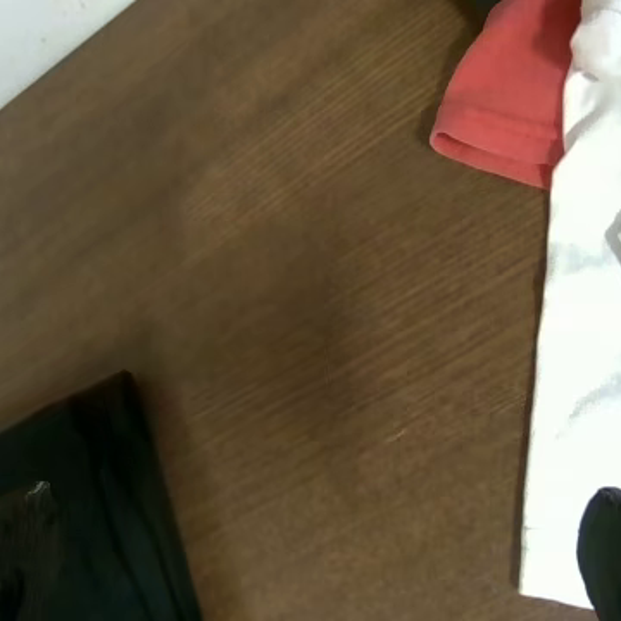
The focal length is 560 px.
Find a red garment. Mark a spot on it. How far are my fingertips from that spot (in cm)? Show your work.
Where the fingertips would meet: pixel (318, 513), depth ≈ 9.5 cm
Red garment: pixel (499, 121), depth ≈ 20.3 cm
Ahead = object depth − fingertip depth = 20.3 − 9.5 = 10.8 cm
Right of the fingertips ≈ 6.6 cm
Down from the fingertips ≈ -10.3 cm
Straight-line distance = √(ahead² + right² + down²) = √(10.8² + 6.6² + (-10.3)²) = 16.3 cm
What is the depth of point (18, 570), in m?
0.082
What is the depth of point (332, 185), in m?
0.232
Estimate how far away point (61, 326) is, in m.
0.266
